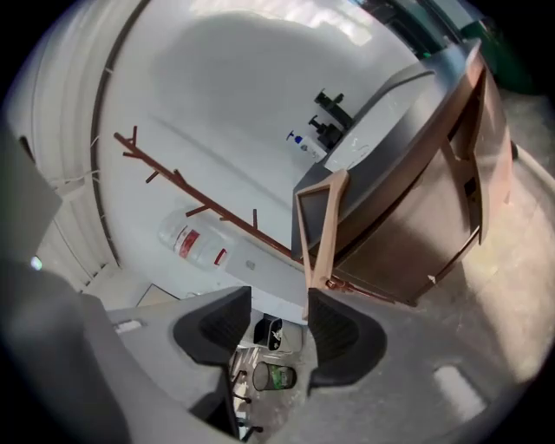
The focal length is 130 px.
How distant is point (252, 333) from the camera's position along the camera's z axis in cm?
100.6

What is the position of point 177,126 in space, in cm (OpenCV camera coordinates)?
(-55.8, -53.4, 52.0)

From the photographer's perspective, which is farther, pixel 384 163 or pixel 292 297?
pixel 292 297

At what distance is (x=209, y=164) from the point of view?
24.79 inches

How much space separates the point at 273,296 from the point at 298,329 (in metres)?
0.548

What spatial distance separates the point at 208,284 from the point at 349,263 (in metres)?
1.470

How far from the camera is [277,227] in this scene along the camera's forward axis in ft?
2.609

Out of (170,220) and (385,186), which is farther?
(170,220)

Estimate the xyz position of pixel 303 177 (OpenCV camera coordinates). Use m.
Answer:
(0.122, -0.223, 0.620)

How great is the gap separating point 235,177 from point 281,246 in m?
0.432

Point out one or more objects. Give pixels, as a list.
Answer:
- round black waste bin (273, 376)

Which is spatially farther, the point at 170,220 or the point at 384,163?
the point at 170,220

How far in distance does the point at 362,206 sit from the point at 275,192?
53.0 cm

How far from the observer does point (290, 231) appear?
80.2 cm

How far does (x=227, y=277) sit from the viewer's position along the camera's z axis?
64.1 cm

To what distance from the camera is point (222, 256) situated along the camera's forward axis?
0.729 meters

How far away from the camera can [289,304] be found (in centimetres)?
73.7

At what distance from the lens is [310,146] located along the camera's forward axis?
1.533 ft
